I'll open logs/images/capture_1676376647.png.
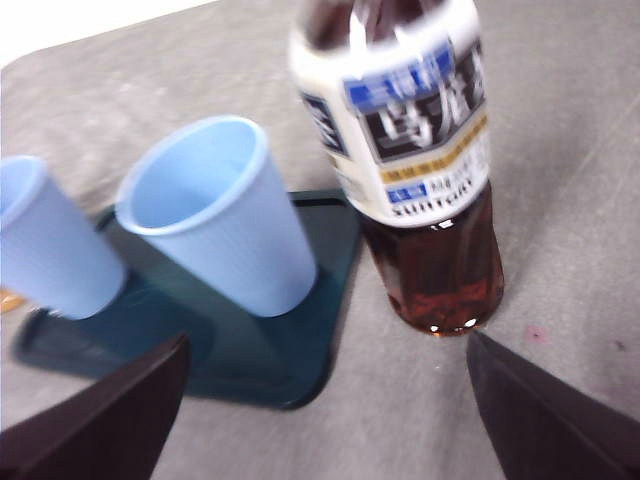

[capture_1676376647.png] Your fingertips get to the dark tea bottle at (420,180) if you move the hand three centimetres right, three centimetres up and five centimetres forward.
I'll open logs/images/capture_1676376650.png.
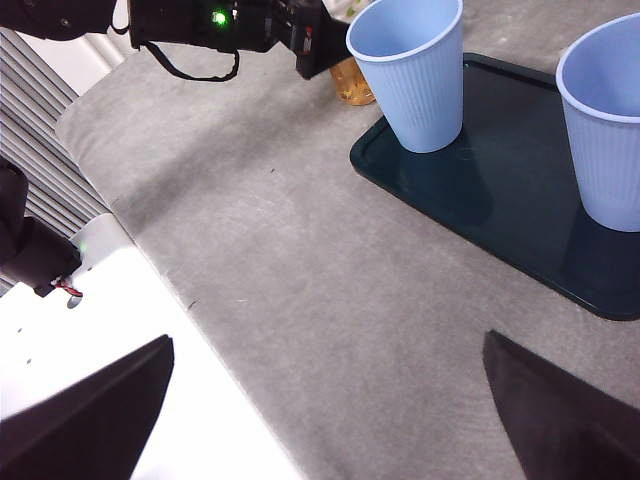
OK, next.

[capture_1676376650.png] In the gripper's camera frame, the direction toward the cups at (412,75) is up.
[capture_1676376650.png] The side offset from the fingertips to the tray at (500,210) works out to thirteen centimetres right.
